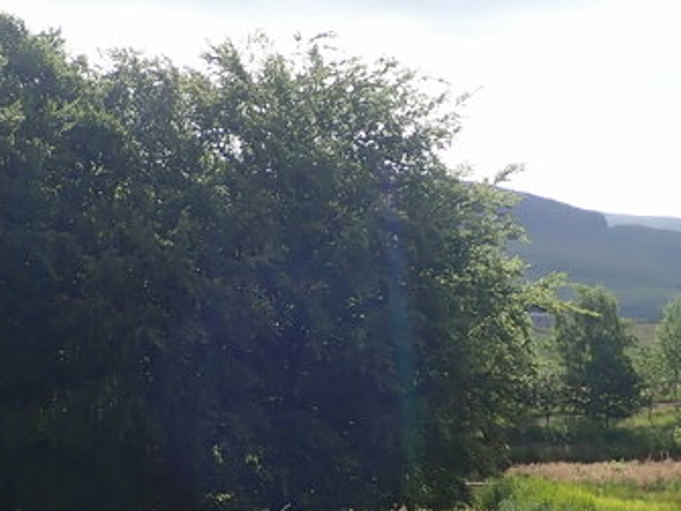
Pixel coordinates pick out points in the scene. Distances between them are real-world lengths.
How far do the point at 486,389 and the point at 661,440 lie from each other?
4194 cm

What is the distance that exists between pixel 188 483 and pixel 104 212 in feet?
26.3

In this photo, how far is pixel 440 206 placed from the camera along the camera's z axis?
32255 millimetres

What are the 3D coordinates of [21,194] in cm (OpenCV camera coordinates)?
(-834, -158, 2745)

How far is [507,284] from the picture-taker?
33.9m

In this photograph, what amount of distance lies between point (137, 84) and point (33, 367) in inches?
354

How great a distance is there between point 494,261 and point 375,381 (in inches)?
272

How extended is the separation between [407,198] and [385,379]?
19.0ft

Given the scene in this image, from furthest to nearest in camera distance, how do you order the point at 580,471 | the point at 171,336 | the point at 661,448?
1. the point at 661,448
2. the point at 580,471
3. the point at 171,336

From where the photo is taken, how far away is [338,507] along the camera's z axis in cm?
3083

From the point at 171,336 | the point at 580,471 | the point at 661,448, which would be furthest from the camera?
the point at 661,448

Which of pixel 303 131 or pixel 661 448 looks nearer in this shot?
pixel 303 131

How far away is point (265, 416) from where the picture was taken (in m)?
29.0

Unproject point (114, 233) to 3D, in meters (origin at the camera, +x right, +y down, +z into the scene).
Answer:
(-6.11, -0.59, 28.45)

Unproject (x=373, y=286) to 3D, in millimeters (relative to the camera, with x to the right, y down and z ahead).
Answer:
(895, 886, 29718)

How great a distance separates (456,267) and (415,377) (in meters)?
3.89

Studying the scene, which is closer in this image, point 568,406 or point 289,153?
point 289,153

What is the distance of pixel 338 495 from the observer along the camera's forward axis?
30.3 m

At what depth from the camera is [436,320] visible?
1214 inches

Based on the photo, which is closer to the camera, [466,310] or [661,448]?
[466,310]

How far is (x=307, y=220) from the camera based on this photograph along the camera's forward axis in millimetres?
29899

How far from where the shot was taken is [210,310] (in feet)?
92.9

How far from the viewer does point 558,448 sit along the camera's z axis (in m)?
70.4
